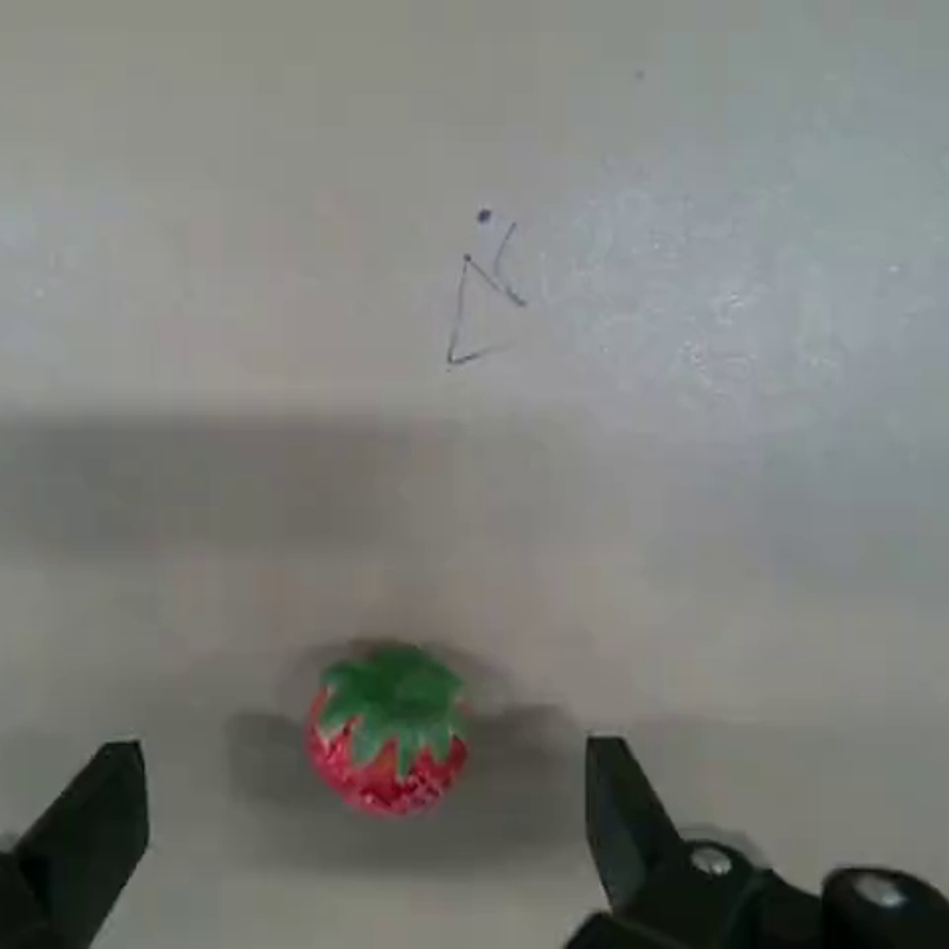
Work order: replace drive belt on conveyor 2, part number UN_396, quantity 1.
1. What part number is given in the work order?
UN_396
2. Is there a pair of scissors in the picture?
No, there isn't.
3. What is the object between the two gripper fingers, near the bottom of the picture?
It is a red strawberry with a green leafy top, possibly a toy.
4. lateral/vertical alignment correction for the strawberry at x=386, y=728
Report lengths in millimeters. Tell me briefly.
3 mm right and 7 mm up, then it's aligned.
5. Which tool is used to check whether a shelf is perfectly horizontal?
A spirit level
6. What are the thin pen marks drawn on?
The pale, flat surface
